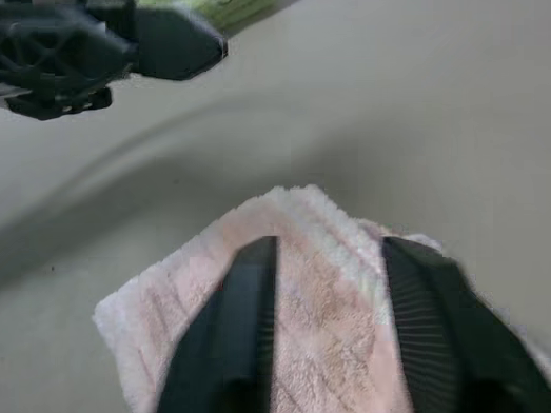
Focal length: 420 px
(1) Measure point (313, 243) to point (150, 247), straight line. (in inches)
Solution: roughly 3.8 in
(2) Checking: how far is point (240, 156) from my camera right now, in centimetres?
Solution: Roughly 26.8 cm from the viewpoint.
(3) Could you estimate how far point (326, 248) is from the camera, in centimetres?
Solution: Somewhere near 18.4 cm.
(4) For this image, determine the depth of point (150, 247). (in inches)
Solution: That's 9.1 in.
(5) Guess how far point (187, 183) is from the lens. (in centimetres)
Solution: Estimated at 26.2 cm.
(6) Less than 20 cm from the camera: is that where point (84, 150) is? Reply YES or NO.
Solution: NO.
